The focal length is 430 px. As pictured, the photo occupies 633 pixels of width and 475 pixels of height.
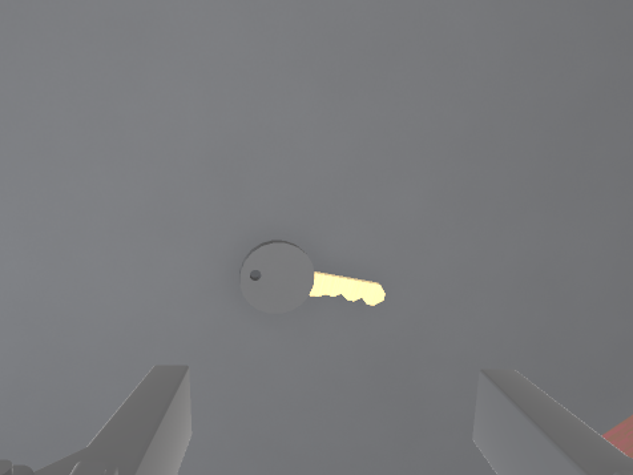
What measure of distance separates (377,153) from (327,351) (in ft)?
0.251

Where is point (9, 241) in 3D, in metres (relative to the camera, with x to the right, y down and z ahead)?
(-0.099, 0.001, 0.128)

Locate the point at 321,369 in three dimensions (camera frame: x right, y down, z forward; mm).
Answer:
(1, 52, 166)

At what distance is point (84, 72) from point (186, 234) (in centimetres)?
5.7

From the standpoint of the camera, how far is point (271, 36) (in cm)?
13.2

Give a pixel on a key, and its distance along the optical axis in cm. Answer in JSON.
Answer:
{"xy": [294, 280], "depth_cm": 15.0}

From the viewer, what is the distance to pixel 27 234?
0.129m

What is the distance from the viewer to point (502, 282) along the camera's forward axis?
0.175m

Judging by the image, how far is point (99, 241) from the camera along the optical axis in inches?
5.30

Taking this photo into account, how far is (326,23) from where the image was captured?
13.5 centimetres

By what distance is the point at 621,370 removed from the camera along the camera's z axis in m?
0.201

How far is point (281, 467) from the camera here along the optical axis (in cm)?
17.4

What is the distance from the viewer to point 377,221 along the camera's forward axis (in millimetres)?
156
